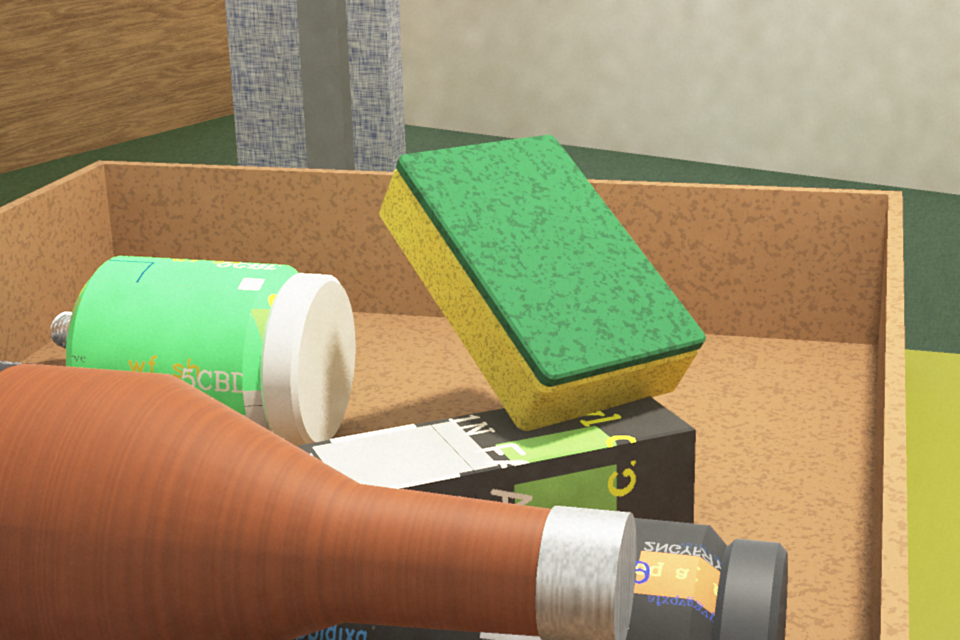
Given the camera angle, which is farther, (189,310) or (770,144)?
(770,144)

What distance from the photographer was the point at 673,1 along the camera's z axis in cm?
418.9

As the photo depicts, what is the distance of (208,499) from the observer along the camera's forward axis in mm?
328

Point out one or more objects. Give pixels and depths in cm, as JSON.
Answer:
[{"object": "sponge", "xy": [538, 279], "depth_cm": 52.4}]

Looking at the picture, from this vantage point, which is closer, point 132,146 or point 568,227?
point 568,227

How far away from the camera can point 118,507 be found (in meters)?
0.324

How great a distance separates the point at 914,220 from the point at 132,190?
3.154 metres

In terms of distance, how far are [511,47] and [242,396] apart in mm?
4089

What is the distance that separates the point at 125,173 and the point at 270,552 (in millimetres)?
471

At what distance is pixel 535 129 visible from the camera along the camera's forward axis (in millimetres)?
4586

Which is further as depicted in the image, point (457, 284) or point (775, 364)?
point (775, 364)

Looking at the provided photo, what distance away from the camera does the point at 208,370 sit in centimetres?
55.8

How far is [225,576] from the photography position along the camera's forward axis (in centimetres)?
32.7

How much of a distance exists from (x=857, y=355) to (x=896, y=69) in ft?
11.121

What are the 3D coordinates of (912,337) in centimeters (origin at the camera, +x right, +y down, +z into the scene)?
(83.8, 3.4, 288.8)

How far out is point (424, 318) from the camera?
74.2 centimetres

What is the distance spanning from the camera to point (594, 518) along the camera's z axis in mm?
325

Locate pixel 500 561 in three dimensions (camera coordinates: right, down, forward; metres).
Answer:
(0.004, 0.052, 0.322)
